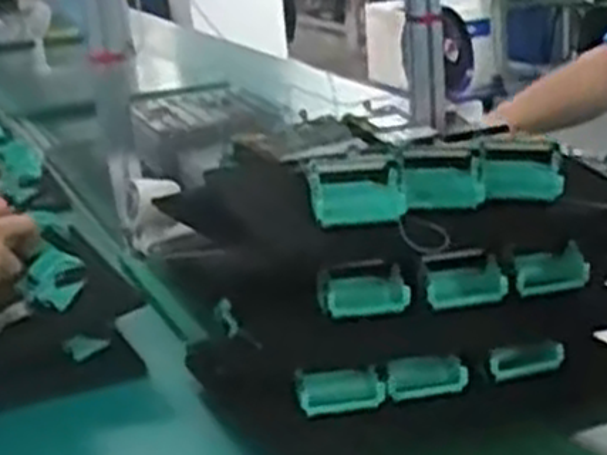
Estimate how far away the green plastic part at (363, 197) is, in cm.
86.7
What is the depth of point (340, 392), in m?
0.919
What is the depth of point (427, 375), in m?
0.934
